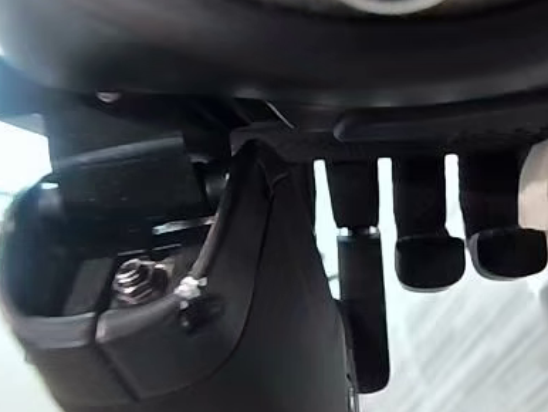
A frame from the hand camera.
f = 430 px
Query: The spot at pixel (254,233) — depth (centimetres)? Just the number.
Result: 6.2
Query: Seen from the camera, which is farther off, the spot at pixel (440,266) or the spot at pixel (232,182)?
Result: spot at pixel (440,266)
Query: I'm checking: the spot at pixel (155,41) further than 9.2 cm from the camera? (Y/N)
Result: N.
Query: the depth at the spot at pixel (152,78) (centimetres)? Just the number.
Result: 5.8
